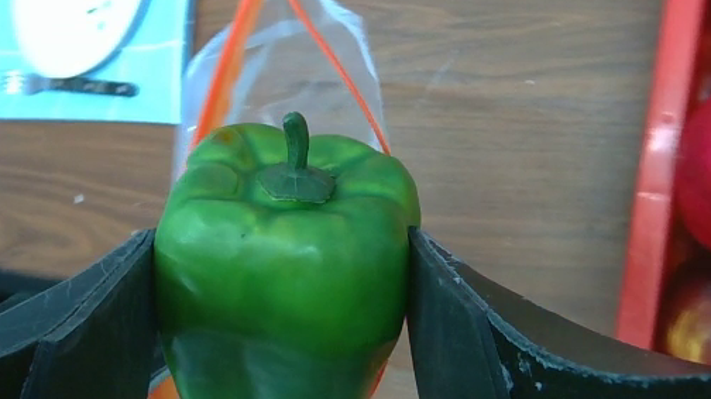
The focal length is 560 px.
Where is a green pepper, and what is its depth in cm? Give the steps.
Location: (282, 244)
Edges: (154, 244), (401, 327)
Apparent span = sqrt((401 - 154)^2 + (327 - 244)^2) = 261 px
True span ≈ 6.1 cm
Distance from the camera = focal length * true span / apparent span = 560 * 6.1 / 261 = 13.1 cm
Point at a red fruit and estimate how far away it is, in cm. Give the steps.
Location: (703, 161)
Edges: (701, 105), (701, 244)
Apparent span = 244 - 105 = 139 px
True span ≈ 5.7 cm
Distance from the camera = focal length * true span / apparent span = 560 * 5.7 / 139 = 23.0 cm
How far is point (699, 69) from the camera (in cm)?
24.5
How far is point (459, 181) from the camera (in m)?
0.360
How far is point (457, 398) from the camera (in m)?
0.098
